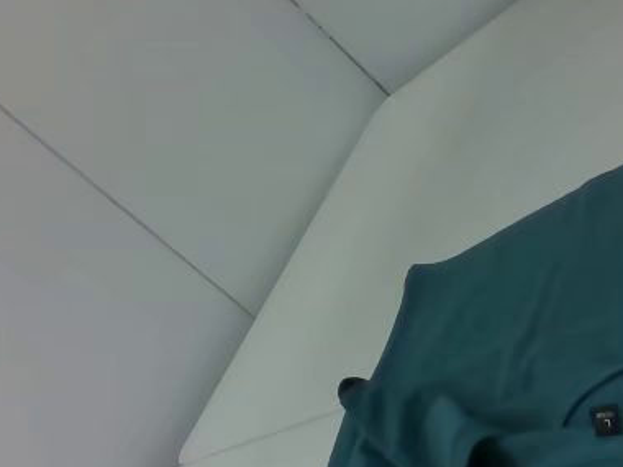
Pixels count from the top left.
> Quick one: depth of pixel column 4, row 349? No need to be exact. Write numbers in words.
one hundred one centimetres
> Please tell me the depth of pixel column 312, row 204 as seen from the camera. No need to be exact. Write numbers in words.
one hundred twenty-six centimetres
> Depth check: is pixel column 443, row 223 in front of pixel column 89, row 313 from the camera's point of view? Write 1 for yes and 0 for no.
1
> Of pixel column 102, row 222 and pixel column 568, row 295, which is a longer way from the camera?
pixel column 102, row 222
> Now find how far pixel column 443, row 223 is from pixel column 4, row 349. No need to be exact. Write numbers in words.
forty-six centimetres
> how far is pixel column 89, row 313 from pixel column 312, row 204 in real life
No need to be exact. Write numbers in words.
thirty-three centimetres
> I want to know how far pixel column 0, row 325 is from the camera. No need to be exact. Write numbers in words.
one hundred one centimetres
